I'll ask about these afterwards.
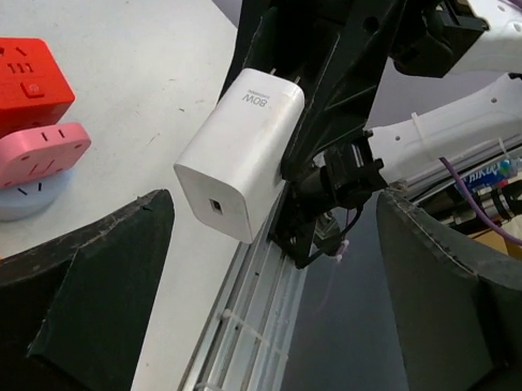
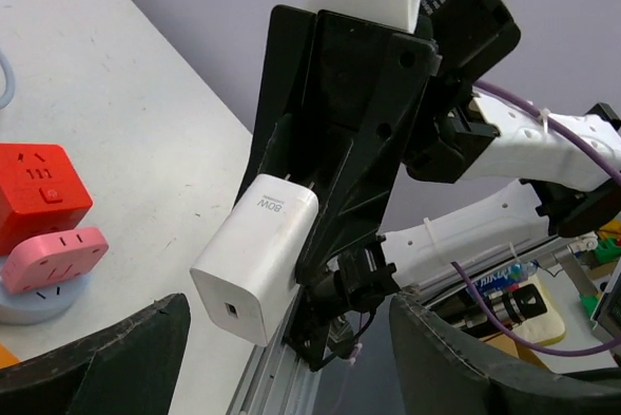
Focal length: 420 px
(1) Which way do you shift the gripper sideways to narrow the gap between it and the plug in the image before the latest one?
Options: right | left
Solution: left
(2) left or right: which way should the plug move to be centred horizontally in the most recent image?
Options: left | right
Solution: right
